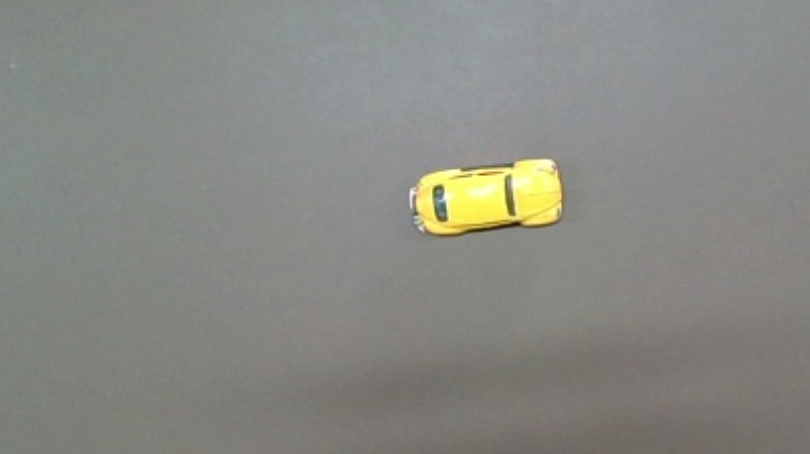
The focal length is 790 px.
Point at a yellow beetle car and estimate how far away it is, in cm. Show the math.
Location: (518, 192)
Endpoints: (411, 206), (560, 190)
Size in pixels = sqrt((560 - 411)**2 + (206 - 190)**2) = 150 px
Actual size ~ 10.8 cm
Distance from the camera = focal length * actual size / size in pixels = 790 * 10.8 / 150 = 56.9 cm
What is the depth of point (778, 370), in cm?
60.4
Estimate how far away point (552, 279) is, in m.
0.592
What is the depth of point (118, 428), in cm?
60.2
